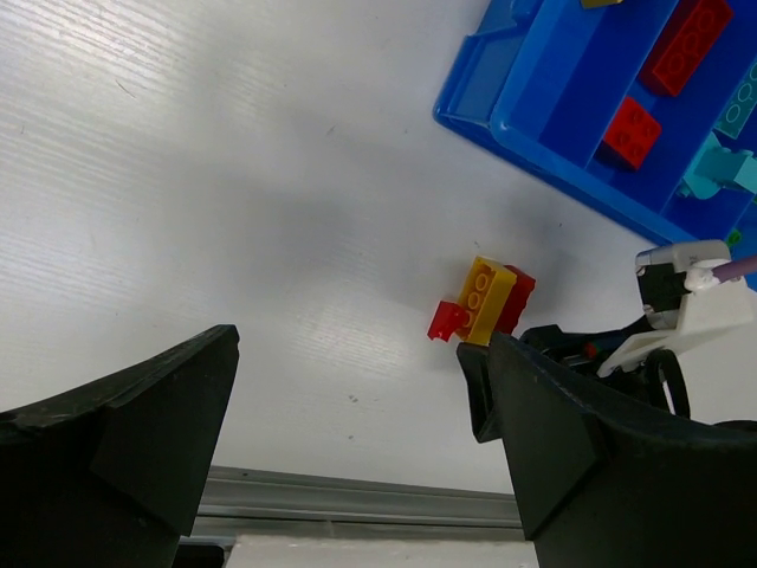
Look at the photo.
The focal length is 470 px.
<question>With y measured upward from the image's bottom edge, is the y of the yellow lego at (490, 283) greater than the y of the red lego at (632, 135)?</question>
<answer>no</answer>
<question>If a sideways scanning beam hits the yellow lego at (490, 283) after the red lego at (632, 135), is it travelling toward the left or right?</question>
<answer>left</answer>
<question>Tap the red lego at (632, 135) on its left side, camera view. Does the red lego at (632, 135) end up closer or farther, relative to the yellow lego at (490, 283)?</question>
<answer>farther</answer>
